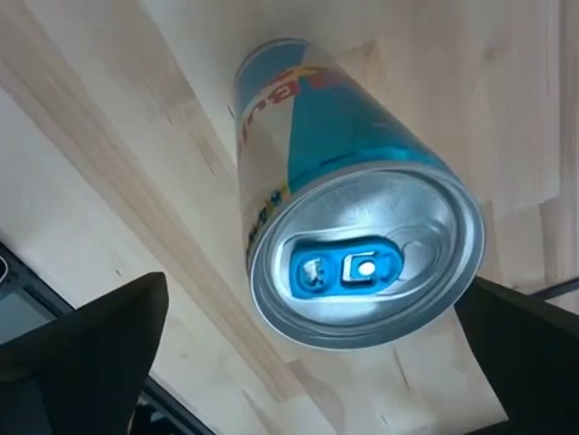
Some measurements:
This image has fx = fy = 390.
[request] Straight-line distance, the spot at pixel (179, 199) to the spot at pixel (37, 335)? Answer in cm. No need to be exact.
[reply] A straight line from the spot at pixel (179, 199) to the spot at pixel (37, 335) would be 16 centimeters long.
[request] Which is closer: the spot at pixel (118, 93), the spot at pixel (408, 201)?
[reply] Between the spot at pixel (118, 93) and the spot at pixel (408, 201), the one closer to the camera is the spot at pixel (408, 201).
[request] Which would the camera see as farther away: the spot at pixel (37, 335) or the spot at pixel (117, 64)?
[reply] From the camera's viewpoint, the farther of the spot at pixel (37, 335) and the spot at pixel (117, 64) is the spot at pixel (117, 64).
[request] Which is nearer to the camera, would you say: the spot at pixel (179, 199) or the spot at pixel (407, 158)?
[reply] Measured from the camera, the closer of the spot at pixel (179, 199) and the spot at pixel (407, 158) is the spot at pixel (407, 158).
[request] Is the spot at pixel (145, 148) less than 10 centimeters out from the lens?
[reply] No
